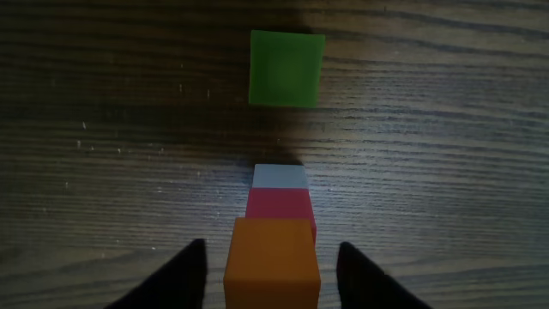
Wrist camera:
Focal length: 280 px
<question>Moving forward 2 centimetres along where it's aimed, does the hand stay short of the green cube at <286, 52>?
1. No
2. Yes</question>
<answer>2.</answer>
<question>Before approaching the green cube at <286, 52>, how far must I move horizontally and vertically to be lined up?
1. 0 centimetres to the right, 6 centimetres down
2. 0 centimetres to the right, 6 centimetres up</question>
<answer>2.</answer>
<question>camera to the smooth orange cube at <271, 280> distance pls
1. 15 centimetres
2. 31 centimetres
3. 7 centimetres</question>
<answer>3.</answer>
